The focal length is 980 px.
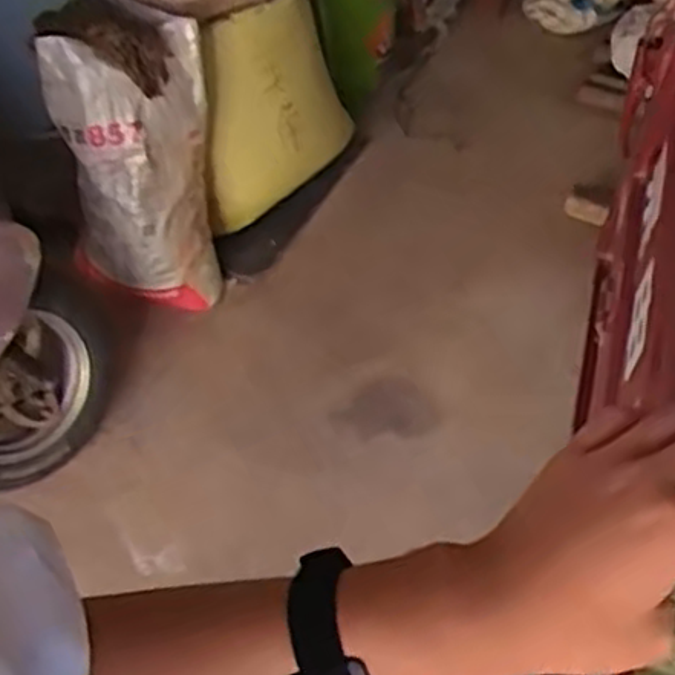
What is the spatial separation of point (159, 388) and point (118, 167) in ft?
1.30

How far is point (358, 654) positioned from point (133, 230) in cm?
136.2

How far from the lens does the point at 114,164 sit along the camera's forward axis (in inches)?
64.82

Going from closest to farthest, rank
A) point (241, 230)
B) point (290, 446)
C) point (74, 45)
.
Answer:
point (74, 45) → point (290, 446) → point (241, 230)

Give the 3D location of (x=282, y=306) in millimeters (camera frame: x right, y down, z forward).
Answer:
(-104, -57, 1844)

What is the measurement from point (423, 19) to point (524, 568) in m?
2.05

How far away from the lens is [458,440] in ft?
5.53

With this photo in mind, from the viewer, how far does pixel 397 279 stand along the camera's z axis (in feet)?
6.13

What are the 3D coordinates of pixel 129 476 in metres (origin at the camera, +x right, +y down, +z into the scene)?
(-0.361, 0.242, 1.685)

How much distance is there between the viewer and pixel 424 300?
1.85 metres

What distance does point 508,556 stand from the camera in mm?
409

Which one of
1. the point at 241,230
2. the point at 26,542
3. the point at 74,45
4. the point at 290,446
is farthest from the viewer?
the point at 241,230

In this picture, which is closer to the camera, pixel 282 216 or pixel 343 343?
pixel 343 343

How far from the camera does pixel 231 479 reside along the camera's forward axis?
5.622ft

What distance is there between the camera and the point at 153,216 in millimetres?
1708

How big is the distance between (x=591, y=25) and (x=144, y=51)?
127.6 centimetres

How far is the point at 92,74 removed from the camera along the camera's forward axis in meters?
1.56

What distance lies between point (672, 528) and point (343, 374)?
4.546 feet

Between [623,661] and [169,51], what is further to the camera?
[169,51]

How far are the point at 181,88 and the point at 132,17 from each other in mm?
153

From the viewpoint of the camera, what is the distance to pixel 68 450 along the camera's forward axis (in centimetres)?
167.9

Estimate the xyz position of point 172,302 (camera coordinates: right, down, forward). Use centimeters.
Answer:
(-30.5, -6.5, 181.1)
